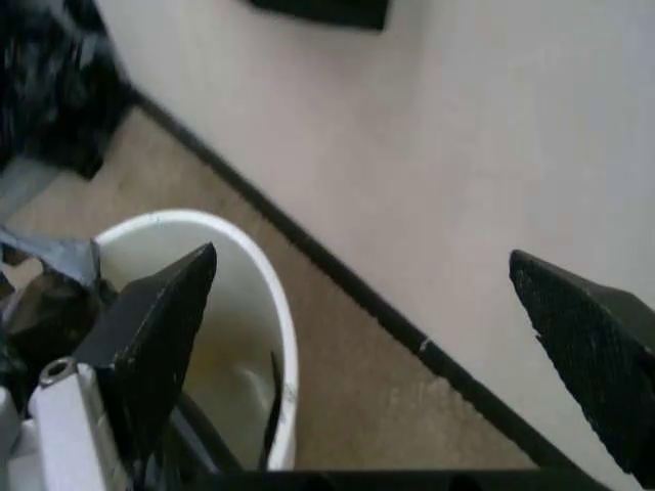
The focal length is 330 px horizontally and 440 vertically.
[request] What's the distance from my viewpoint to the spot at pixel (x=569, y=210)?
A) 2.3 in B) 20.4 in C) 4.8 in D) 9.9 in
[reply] D
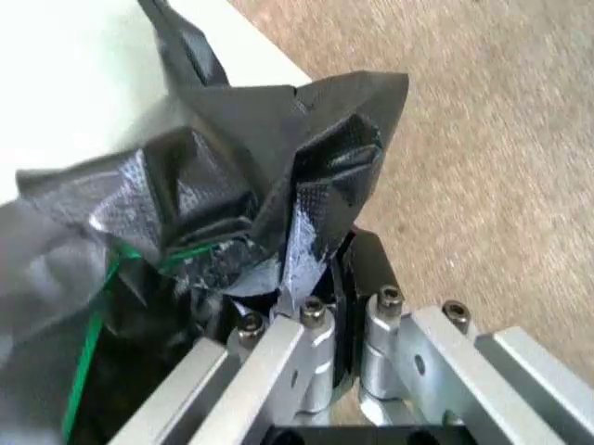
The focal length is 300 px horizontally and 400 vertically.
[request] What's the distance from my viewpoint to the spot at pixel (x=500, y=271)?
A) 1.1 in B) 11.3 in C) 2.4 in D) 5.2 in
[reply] B
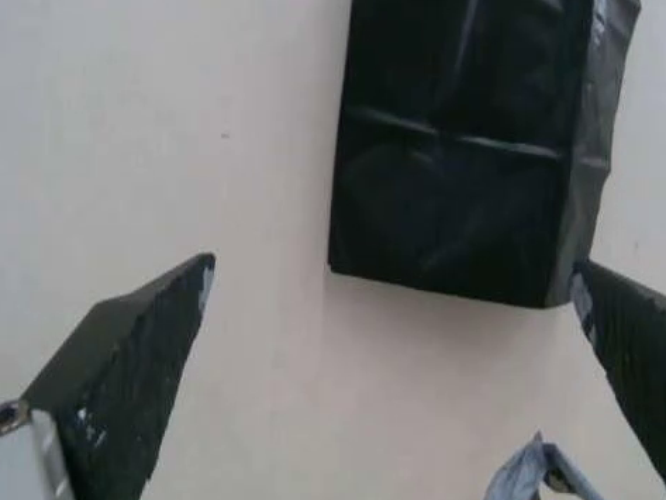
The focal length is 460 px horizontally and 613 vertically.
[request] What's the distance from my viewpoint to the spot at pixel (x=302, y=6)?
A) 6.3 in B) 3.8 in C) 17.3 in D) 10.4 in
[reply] C
